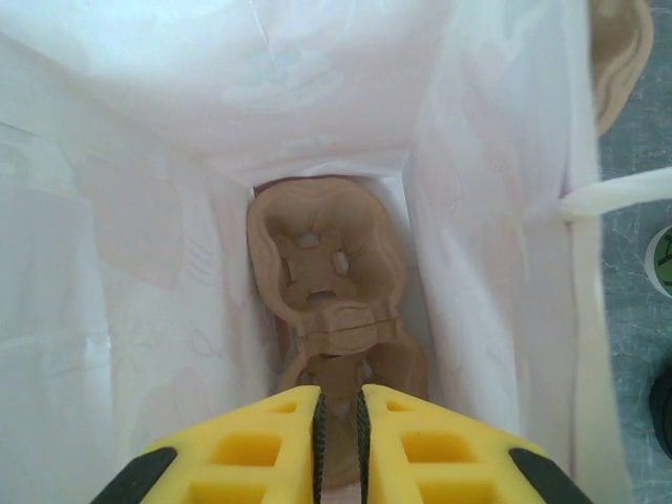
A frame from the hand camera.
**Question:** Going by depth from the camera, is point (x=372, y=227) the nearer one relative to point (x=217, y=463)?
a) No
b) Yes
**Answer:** a

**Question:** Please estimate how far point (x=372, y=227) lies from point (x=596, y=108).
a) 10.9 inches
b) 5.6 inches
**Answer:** b

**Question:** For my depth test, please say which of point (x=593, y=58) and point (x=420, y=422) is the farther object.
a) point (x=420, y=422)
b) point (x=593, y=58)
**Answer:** b

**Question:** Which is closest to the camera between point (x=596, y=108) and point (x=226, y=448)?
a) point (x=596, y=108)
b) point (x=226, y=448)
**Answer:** b

